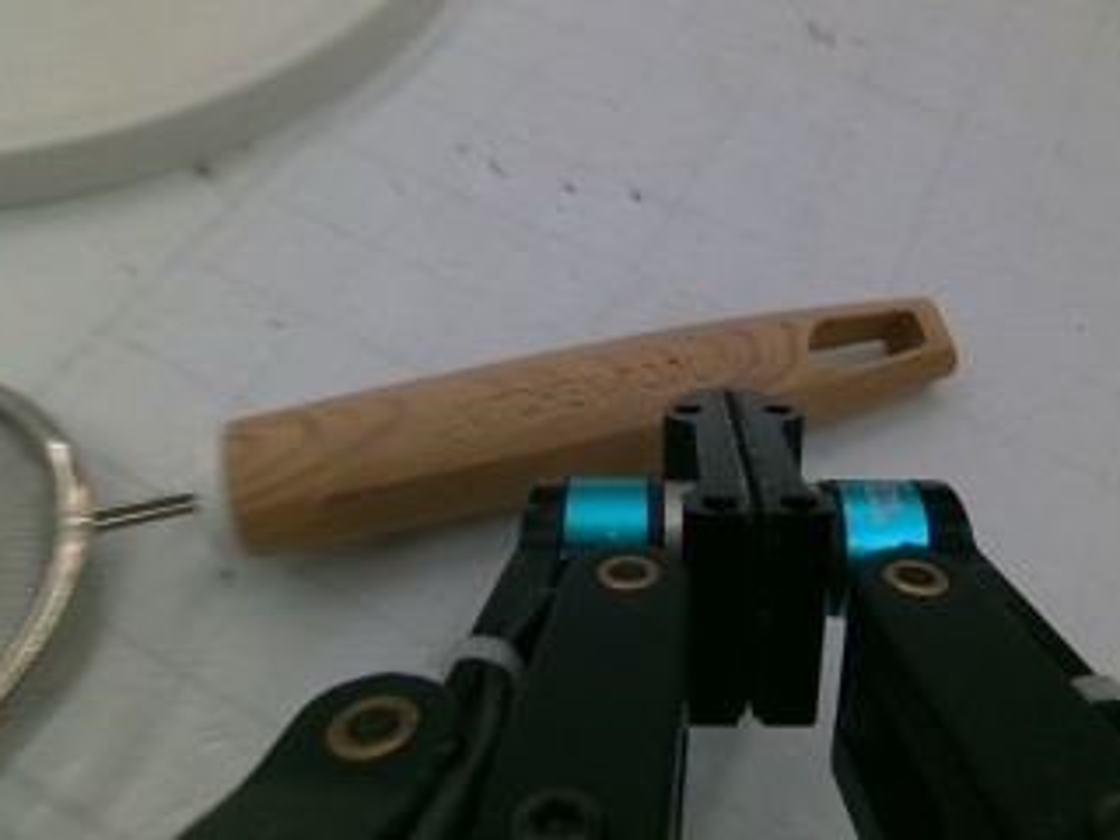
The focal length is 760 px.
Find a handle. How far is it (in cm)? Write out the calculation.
Location: (442, 442)
Edge pixels: (224, 495), (950, 339)
Apparent span = √((950 − 224)² + (495 − 339)²) = 743 px
True span ≈ 11.8 cm
Depth = focal length × true span / apparent span = 760 × 11.8 / 743 = 12.1 cm
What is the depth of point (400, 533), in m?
0.122
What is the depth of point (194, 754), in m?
0.105
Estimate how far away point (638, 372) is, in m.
0.120
